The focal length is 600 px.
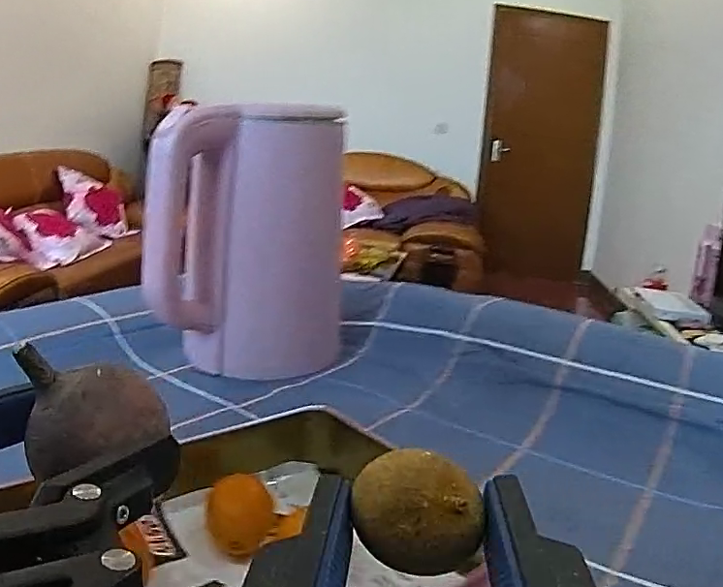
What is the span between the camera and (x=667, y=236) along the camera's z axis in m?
2.843

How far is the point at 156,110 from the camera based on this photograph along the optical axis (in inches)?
164.81

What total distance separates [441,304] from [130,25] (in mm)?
4319

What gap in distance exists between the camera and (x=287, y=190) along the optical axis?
0.435m

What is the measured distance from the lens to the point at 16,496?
0.216 meters

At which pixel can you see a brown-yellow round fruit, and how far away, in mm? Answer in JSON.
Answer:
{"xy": [418, 510], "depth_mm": 104}

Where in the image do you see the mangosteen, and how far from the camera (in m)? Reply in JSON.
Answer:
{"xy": [96, 418], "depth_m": 0.157}

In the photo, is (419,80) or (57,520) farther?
(419,80)

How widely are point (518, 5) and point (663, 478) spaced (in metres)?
4.371

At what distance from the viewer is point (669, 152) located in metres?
2.876

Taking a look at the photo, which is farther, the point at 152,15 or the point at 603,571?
the point at 152,15

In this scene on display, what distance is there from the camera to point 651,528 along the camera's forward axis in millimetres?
283

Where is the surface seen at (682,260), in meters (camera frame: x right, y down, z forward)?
(1.563, -0.186, 2.615)

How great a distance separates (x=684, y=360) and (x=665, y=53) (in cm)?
328.9

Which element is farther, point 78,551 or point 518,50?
point 518,50

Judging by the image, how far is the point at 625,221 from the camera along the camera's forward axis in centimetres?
356.7

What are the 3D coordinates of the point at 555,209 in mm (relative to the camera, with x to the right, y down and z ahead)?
(1438, -641, 4257)

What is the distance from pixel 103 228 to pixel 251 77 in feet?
6.629

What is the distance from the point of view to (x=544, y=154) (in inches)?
164.29
